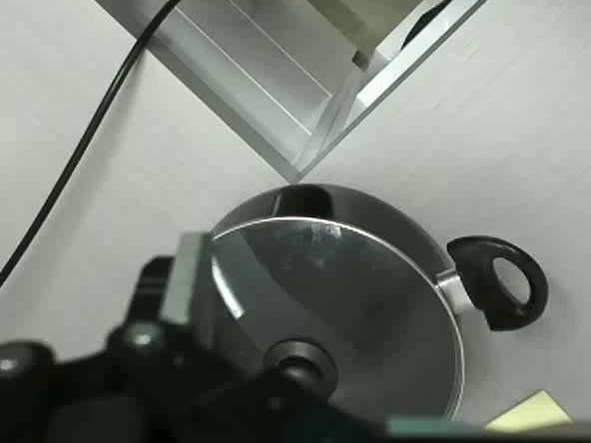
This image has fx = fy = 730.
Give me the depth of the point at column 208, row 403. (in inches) Roughly 3.7in.
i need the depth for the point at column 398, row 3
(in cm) The point at column 398, row 3 sits about 147.4cm away.
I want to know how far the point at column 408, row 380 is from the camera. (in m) Close to 0.578m.
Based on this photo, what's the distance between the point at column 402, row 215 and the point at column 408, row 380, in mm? Around 134mm, point to point.
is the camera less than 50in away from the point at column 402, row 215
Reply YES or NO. YES
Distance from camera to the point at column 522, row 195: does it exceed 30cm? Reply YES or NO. YES
